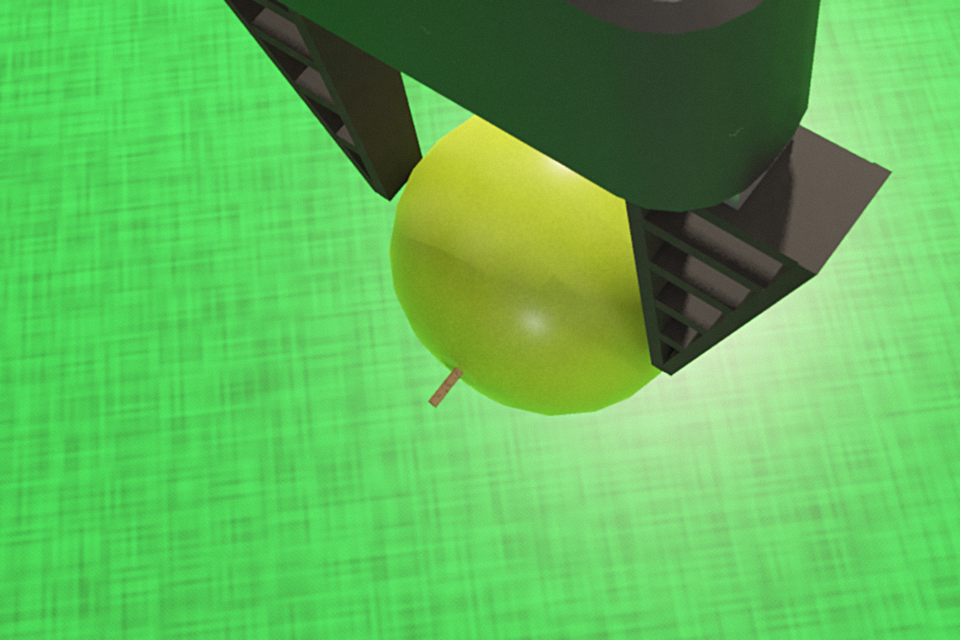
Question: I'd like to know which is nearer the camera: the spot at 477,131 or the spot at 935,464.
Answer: spot at 477,131

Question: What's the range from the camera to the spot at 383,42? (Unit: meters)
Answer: 0.233

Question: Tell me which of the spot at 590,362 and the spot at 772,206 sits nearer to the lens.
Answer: spot at 772,206

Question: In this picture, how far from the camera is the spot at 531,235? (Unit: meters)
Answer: 0.305

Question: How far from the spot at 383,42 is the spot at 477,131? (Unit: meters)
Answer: 0.091

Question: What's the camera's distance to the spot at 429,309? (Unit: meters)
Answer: 0.322

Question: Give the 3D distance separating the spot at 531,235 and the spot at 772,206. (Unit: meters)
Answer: 0.085

